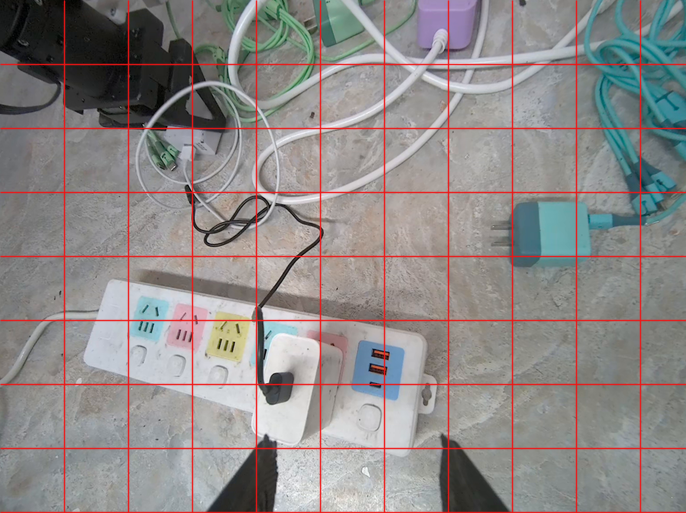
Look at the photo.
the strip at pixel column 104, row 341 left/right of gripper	left
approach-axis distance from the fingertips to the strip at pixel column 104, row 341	6.6 inches
